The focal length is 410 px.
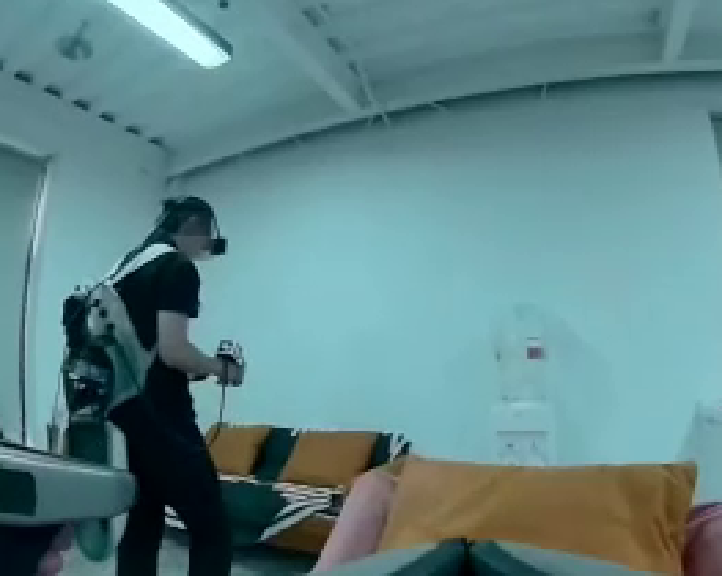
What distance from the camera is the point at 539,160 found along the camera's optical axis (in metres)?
2.44

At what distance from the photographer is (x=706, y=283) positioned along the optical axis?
1846 millimetres

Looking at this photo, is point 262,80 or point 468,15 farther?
point 262,80

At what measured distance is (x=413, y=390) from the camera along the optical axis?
256.0cm

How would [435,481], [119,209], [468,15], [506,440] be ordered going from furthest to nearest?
[119,209] → [468,15] → [506,440] → [435,481]

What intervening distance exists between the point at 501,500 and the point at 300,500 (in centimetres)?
202.5

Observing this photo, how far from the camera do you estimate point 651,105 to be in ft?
7.07

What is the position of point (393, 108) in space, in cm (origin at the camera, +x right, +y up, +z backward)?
(19.5, 124.8, -281.4)

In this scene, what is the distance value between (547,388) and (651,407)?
0.68 metres

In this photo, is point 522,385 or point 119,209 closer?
point 522,385

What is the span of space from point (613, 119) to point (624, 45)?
1.593ft

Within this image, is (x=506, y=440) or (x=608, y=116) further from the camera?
(x=608, y=116)

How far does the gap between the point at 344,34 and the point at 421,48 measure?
0.49 m

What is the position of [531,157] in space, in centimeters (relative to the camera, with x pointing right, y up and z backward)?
(105.0, 85.3, -246.5)

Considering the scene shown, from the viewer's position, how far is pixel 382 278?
279.2cm

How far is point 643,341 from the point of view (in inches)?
77.41

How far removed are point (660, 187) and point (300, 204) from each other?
2.50 metres

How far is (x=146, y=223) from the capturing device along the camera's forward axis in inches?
144.49

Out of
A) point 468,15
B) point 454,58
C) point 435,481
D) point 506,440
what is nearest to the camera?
point 435,481

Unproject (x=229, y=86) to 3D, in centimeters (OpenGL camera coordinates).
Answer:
(-100.1, 147.5, -299.2)

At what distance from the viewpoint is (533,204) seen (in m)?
2.41

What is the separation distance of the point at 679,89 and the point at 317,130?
2.64 meters

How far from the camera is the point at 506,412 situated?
74.86 inches
